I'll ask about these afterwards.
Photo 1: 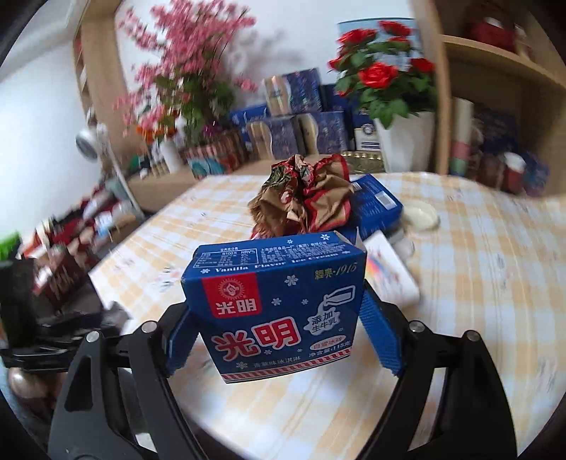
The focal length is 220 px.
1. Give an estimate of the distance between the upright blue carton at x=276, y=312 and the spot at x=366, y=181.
33.3cm
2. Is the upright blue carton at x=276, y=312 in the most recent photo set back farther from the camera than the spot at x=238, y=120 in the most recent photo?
no
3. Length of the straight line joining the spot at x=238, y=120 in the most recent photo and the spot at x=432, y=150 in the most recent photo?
83.1cm
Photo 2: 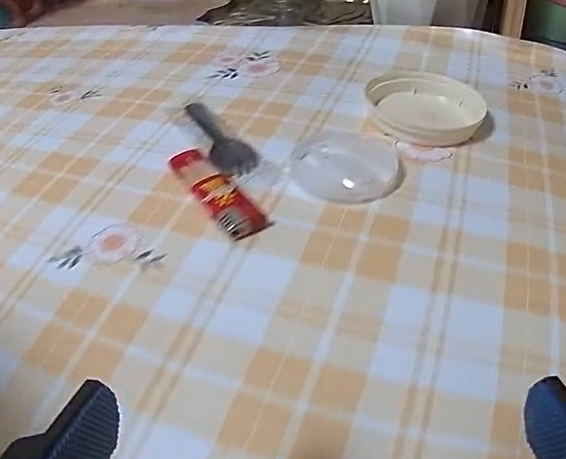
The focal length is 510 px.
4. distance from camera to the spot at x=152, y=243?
27.4cm
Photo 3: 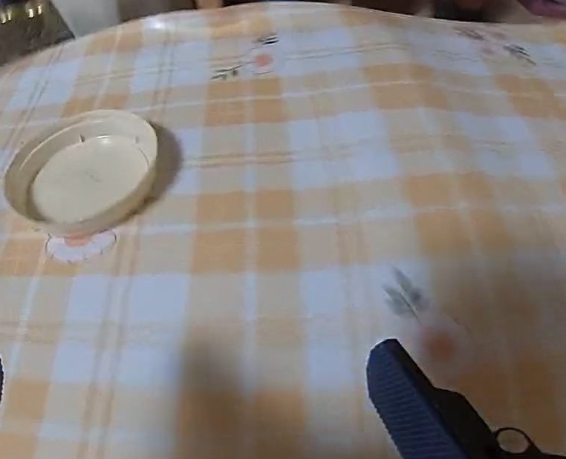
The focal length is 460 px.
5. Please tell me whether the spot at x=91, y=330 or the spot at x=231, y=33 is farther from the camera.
the spot at x=231, y=33
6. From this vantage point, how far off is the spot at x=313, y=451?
15.3cm
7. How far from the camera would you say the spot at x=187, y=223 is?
22.1cm
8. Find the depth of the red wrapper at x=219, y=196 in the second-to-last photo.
28.7cm
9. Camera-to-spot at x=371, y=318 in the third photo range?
18.6cm
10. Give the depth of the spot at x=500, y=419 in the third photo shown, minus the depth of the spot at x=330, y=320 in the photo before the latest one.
-7.5cm
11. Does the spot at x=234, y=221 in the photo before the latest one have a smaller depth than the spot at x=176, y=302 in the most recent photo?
no
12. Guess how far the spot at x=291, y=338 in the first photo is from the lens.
10.3cm
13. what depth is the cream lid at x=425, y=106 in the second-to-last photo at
37.3cm
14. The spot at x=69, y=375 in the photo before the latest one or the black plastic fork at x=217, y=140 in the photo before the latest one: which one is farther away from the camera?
the black plastic fork at x=217, y=140 in the photo before the latest one
